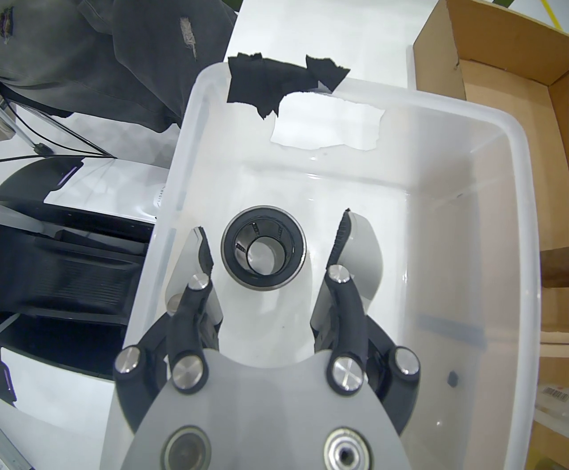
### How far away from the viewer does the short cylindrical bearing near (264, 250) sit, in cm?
19.5 cm

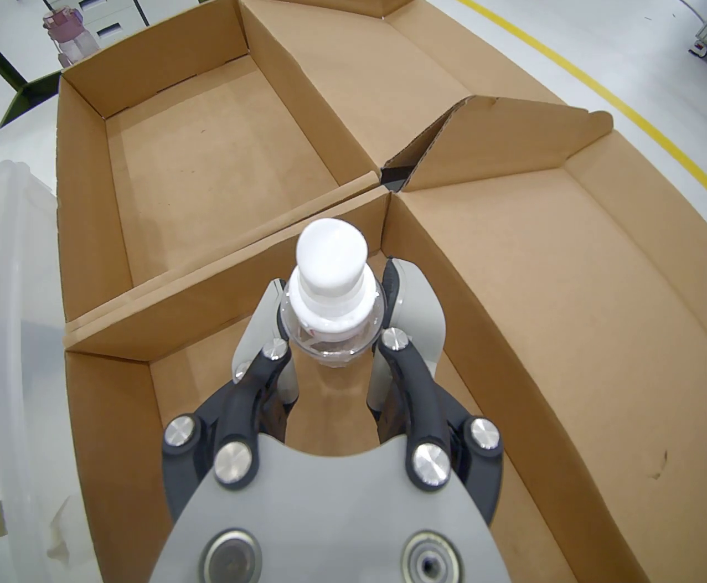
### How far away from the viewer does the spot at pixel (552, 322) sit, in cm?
14.0 cm

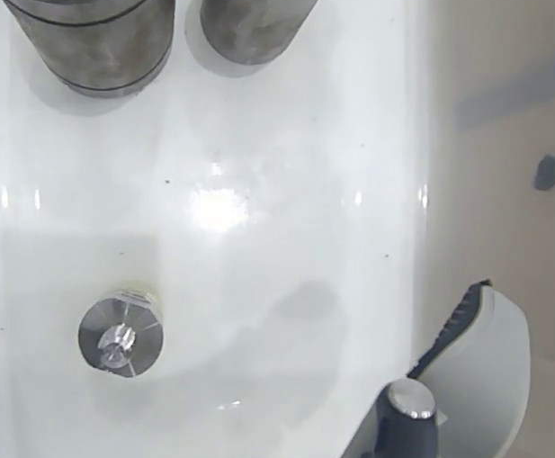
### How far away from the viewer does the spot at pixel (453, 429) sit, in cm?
8.7 cm

